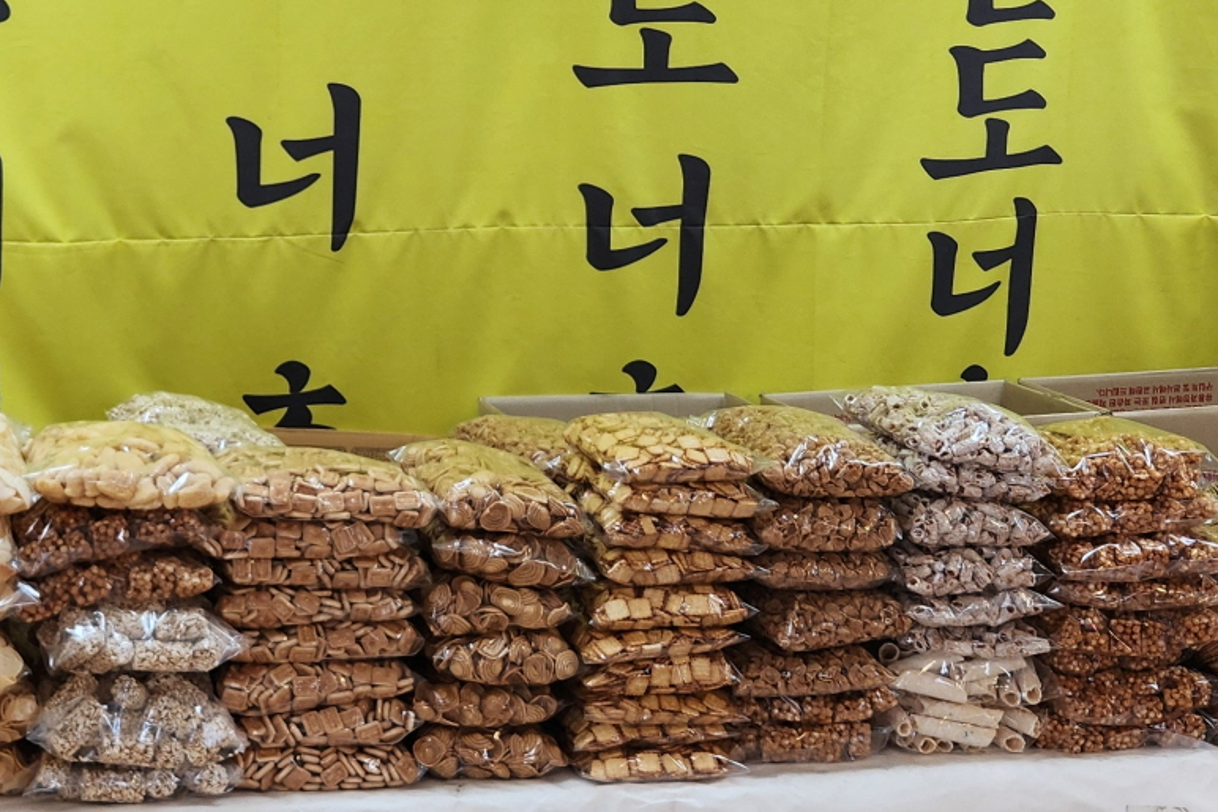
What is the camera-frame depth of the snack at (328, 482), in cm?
232.1
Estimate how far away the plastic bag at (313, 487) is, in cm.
232.1
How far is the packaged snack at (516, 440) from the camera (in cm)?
258.6
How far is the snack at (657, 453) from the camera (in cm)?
237.5
